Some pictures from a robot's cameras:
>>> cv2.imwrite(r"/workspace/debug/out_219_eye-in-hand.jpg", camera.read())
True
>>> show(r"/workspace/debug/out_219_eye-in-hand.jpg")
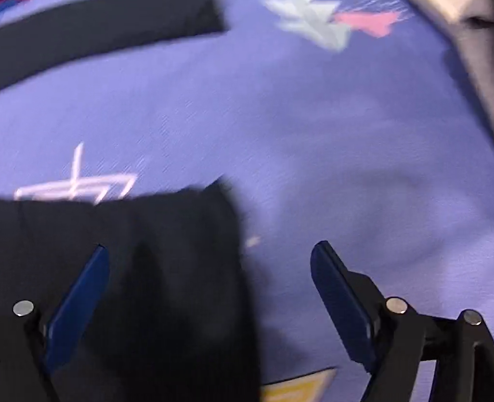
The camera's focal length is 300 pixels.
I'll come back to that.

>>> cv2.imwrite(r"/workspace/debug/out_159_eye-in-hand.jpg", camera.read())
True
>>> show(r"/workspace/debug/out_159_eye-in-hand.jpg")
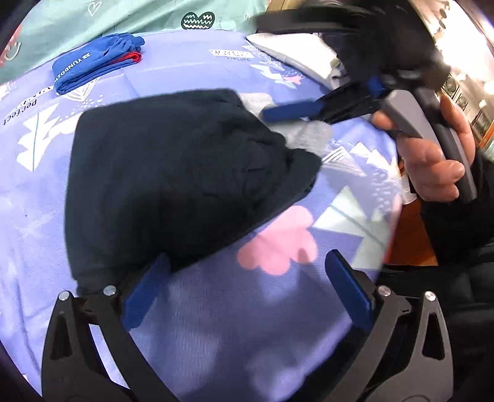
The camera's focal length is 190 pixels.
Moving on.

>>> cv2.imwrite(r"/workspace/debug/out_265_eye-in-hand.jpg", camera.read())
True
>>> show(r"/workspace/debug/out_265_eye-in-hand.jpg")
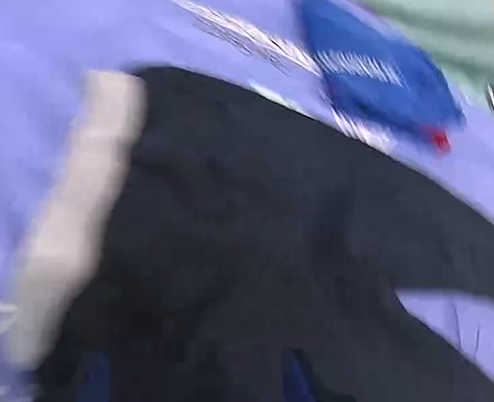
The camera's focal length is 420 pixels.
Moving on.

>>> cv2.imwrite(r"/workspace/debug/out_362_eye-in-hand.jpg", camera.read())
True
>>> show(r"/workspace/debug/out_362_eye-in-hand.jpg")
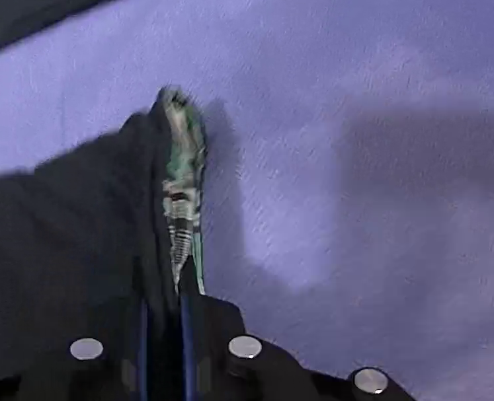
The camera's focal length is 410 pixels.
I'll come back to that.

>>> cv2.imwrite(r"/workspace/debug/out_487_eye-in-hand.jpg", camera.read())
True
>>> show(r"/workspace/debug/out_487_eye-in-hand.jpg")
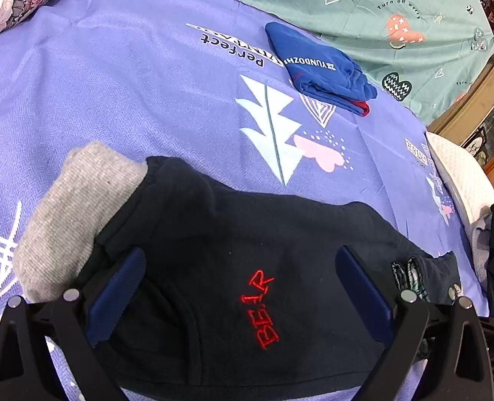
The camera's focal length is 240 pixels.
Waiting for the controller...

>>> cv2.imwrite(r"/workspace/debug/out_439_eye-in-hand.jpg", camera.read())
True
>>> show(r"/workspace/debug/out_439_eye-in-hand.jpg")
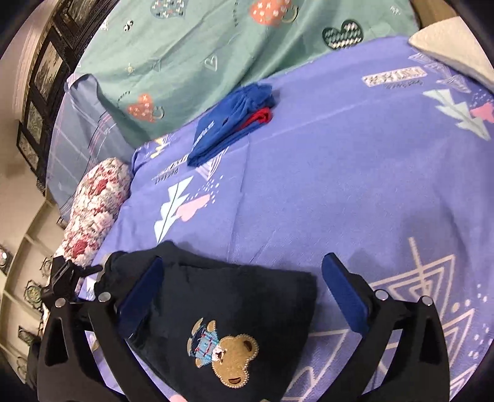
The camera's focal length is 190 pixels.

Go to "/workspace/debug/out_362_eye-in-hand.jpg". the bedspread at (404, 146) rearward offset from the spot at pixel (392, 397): 3.1 inches
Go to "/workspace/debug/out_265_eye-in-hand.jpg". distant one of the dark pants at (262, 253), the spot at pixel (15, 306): the dark pants at (262, 253)
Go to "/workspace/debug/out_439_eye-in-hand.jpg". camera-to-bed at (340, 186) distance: 7.9 inches
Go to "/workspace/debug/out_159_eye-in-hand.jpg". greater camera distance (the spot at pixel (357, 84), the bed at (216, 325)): the spot at pixel (357, 84)
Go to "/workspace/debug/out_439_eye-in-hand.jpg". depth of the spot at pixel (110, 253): 18.6 inches
